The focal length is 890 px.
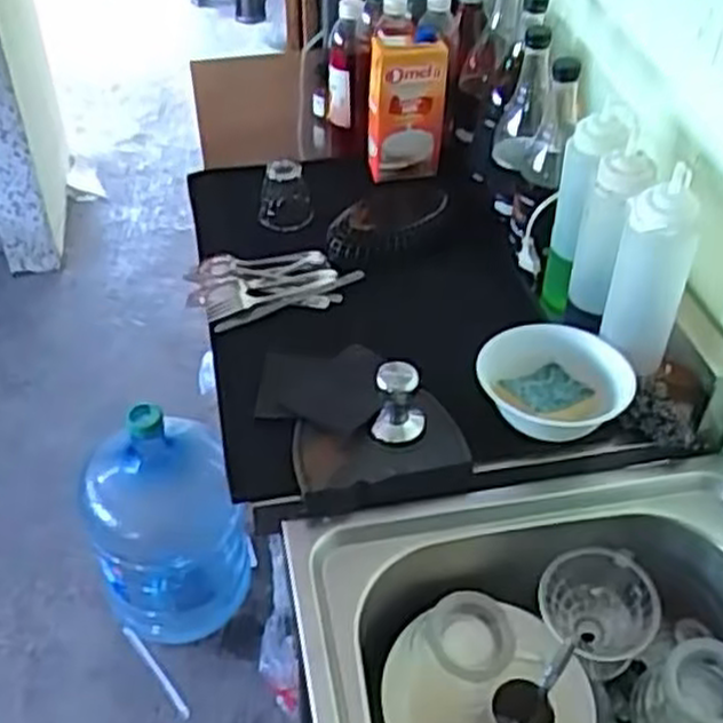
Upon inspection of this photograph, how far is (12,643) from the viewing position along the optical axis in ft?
5.564

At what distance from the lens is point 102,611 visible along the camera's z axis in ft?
5.641

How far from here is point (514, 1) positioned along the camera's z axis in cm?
118.6

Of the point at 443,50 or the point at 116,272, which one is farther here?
the point at 116,272

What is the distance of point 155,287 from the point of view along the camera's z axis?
2.588 meters

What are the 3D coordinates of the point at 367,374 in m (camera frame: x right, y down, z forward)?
(0.007, 0.015, 1.006)

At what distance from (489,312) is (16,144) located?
1.761m

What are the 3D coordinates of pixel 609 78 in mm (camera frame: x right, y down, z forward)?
(335, -383, 1191)

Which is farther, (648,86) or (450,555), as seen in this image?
(648,86)

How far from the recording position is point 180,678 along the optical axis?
1650 mm

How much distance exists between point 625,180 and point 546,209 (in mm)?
179

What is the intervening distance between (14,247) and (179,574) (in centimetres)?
138.9

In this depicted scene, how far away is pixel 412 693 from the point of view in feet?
2.875

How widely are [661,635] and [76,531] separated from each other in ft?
4.156

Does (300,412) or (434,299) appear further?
(434,299)

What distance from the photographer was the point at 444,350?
1.042 metres

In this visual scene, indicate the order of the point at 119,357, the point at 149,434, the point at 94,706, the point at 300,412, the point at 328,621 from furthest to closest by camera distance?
the point at 119,357 → the point at 94,706 → the point at 149,434 → the point at 300,412 → the point at 328,621

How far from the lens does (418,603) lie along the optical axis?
3.080ft

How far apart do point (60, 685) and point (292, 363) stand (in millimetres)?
985

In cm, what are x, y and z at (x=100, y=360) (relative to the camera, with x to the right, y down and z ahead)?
(-69.2, -0.2, 234.5)

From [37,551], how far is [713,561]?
137.3 centimetres

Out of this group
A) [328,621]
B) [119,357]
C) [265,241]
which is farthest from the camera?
[119,357]

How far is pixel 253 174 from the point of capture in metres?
1.309
